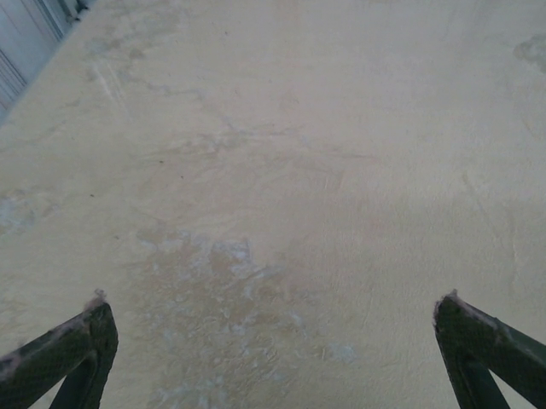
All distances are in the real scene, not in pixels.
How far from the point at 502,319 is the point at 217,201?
6.83 inches

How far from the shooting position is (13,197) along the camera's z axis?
23.5 cm

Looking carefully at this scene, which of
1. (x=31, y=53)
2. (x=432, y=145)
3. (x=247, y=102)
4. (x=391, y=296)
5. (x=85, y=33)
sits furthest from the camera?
(x=31, y=53)

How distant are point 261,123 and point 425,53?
0.17m

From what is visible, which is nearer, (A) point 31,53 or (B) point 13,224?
(B) point 13,224

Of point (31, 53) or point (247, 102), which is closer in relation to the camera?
point (247, 102)

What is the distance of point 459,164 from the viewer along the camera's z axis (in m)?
0.23

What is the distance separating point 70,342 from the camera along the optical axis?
0.251ft

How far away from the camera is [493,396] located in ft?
0.26

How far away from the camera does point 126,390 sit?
0.16 m

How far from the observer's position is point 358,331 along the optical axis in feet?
0.55

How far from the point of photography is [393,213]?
0.680 feet

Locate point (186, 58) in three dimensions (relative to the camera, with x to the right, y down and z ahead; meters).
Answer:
(-0.082, -0.142, 0.326)

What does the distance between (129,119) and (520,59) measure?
34.5cm

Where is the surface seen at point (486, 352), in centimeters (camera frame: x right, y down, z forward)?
(4.9, 3.4, 7.4)

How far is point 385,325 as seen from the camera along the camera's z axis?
169 mm

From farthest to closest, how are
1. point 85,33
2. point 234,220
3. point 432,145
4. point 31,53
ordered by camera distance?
1. point 31,53
2. point 85,33
3. point 432,145
4. point 234,220

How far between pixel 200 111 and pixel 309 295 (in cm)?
17.7

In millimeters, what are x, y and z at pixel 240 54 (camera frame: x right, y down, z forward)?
(-29, -145, 324)

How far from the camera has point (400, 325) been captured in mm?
169

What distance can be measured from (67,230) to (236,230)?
11.2 cm

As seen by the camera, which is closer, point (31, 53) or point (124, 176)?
point (124, 176)

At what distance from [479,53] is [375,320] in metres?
0.27
